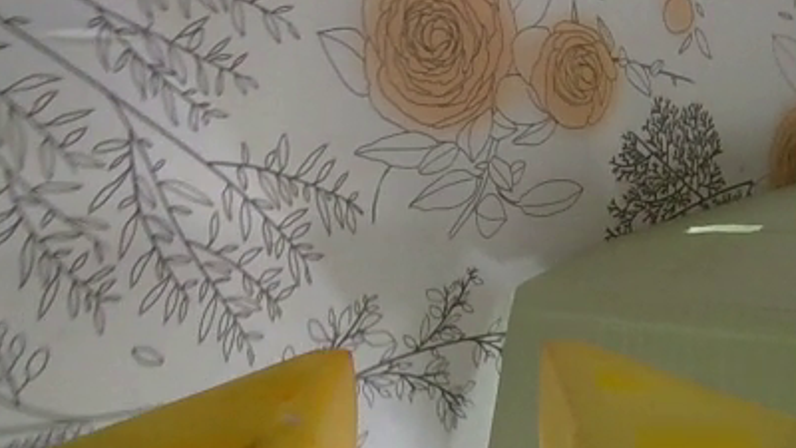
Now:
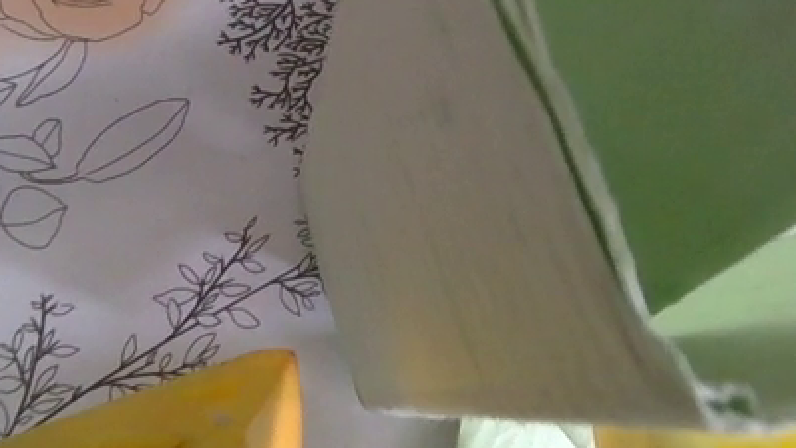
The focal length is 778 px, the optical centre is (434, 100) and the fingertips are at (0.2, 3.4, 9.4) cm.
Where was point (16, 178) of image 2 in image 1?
[493, 187]
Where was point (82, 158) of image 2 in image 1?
[525, 194]
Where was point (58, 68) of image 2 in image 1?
[539, 131]
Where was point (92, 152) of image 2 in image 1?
[531, 193]
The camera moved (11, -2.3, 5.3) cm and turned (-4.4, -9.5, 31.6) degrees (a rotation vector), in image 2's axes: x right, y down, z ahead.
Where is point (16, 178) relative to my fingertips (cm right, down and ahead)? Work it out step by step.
In image 1: (493, 187)
Lens distortion: small
Without the rotation = (493, 187) rotated by (4.4, 9.5, -31.6) degrees = (641, 51)
Disparity in x = 641 − 16 = 625 px
Pixels from centre = 641 − 434 = 207 px
Depth = (focal length × move right − pixels from centre × move ahead) ÷ disparity = (778 × 11 − 207 × 5.3) ÷ 625 = (8558 − 1097.1) ÷ 625 = 7460.9 ÷ 625 = 11.9 cm
Right of the camera = (x − centre x) × depth ÷ focal length = (16 − 434) × 11.9 ÷ 778 = -6.4 cm
Down from the camera = (y − centre y) × depth ÷ focal length = (178 − 100) × 11.9 ÷ 778 = 1.2 cm
From the fingertips = (right, down, depth) − fingertips = (-6.4, 1.2, 11.9) − (0.2, 3.4, 9.4) = (-6.6, -2.2, 2.5) cm
Is that point where the fingertips would close? no
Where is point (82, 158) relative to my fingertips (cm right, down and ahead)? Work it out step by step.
In image 1: (525, 194)
Lens distortion: small
Without the rotation = (525, 194) rotated by (4.4, 9.5, -31.6) degrees = (674, 40)
Disparity in x = 674 − 82 = 592 px
Pixels from centre = 674 − 434 = 240 px
Depth = (focal length × move right − pixels from centre × move ahead) ÷ disparity = (778 × 11 − 240 × 5.3) ÷ 592 = (8558 − 1272) ÷ 592 = 7286 ÷ 592 = 12.3 cm
Right of the camera = (x − centre x) × depth ÷ focal length = (82 − 434) × 12.3 ÷ 778 = -5.6 cm
Down from the camera = (y − centre y) × depth ÷ focal length = (158 − 100) × 12.3 ÷ 778 = 0.9 cm
From the fingertips = (right, down, depth) − fingertips = (-5.6, 0.9, 12.3) − (0.2, 3.4, 9.4) = (-5.8, -2.5, 2.9) cm
Is that point where the fingertips would close? no
